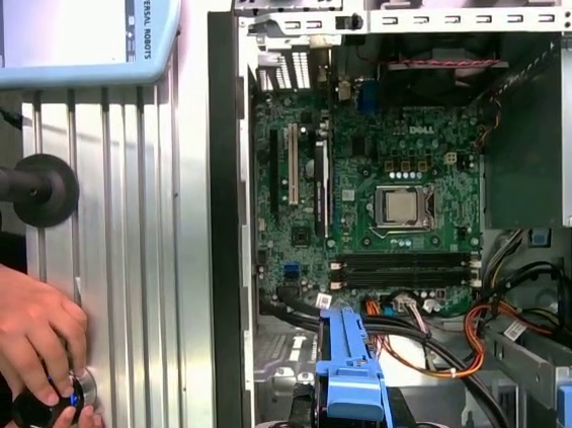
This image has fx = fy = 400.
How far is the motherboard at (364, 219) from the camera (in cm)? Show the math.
True size ≈ 21.1 cm
Edges: (358, 302), (372, 110)
Size in pixels = sqrt((372 - 358)^2 + (302 - 110)^2) = 193 px
Distance from the camera = focal length * true size / size in pixels = 400 * 21.1 / 193 = 43.7 cm
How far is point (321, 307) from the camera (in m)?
0.369
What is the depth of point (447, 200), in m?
0.437
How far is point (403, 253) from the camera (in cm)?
43.3
